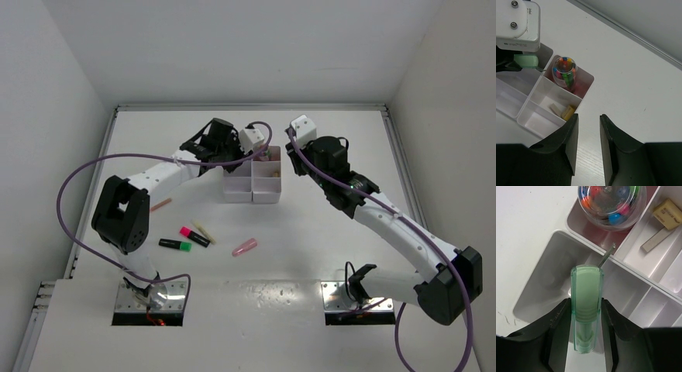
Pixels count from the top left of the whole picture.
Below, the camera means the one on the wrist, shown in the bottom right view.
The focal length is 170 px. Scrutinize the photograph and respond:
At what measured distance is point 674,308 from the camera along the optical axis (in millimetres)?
207

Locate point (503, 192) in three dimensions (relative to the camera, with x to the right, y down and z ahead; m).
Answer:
(-0.155, -0.156, 0.307)

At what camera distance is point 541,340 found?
0.069 metres

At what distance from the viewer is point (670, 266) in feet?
0.605

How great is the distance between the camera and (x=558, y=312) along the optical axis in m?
0.110

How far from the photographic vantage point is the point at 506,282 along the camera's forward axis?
1.039 ft

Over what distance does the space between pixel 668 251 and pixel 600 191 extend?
0.547 ft

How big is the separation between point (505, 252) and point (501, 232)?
0.122ft

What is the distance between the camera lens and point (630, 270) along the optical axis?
157 millimetres

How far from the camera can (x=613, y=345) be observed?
75mm

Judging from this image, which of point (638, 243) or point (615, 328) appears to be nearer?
point (615, 328)

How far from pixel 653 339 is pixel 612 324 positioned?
0.054m

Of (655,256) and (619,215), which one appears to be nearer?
(619,215)

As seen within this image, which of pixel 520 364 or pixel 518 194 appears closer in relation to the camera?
pixel 520 364

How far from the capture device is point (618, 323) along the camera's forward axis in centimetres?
8.8

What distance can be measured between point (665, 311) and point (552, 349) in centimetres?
18.9

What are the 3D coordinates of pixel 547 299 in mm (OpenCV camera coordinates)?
(-52, 26, 213)

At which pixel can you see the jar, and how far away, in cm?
(611, 205), 11.1 cm
